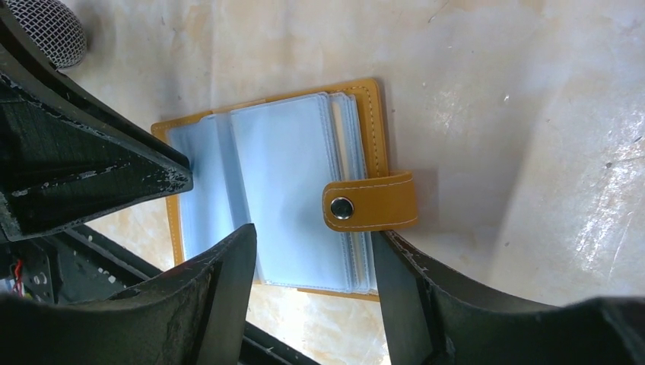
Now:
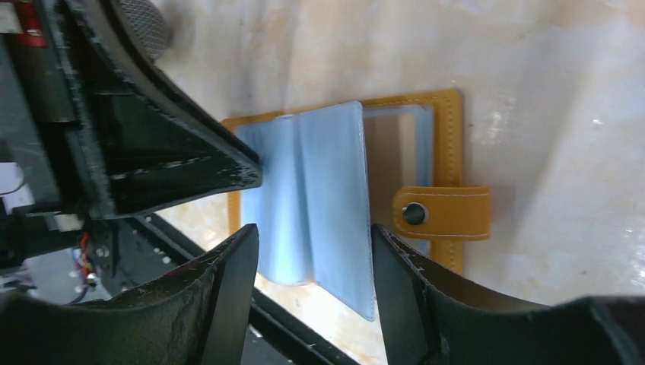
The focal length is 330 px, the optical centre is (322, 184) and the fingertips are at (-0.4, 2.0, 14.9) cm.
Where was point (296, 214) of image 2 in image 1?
[234, 216]
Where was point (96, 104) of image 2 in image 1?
out of view
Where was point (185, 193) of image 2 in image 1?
[107, 204]
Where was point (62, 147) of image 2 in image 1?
out of view
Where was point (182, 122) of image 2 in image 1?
[90, 129]
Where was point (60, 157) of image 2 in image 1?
out of view
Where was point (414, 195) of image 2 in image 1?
[339, 189]
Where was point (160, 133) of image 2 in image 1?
[67, 142]
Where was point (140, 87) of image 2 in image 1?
[33, 93]
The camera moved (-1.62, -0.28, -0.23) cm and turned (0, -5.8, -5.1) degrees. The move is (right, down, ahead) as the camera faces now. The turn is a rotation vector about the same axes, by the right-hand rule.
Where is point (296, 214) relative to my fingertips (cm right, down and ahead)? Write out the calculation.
Match in image 1: (234, 216)
Lens distortion: small
Without the rotation = (234, 216) rotated by (0, 5.8, 5.1) degrees = (266, 209)
Parallax in x = 266 − 296 = -30 px
Pixels from centre = 266 − 322 = -56 px
Depth = (focal length × move right − pixels from centre × move ahead) ÷ parallax = (330 × (-1.62) − (-56) × (-0.23)) ÷ (-30) = (-534.6 − 12.88) ÷ (-30) = -547.48 ÷ (-30) = 18.2 cm
Right of the camera = (x − centre x) × depth ÷ focal length = (296 − 322) × 18.2 ÷ 330 = -1.4 cm
Down from the camera = (y − centre y) × depth ÷ focal length = (214 − 184) × 18.2 ÷ 330 = 1.7 cm
From the fingertips = (right, down, depth) − fingertips = (-1.4, 1.7, 18.2) − (-0.4, 2.0, 14.9) = (-1.0, -0.3, 3.3) cm
Between the fingers? no
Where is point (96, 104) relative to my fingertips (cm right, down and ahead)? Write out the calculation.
Match in image 1: out of view, so can't triangulate
Depth by eye ≈ 13.8 cm
Right of the camera ≈ -9.6 cm
Down from the camera ≈ -3.4 cm
From the fingertips = (right, down, depth) − fingertips = (-9.6, -3.4, 13.8) − (-0.4, 2.0, 14.9) = (-9.2, -5.4, -1.1) cm
Between the fingers? no
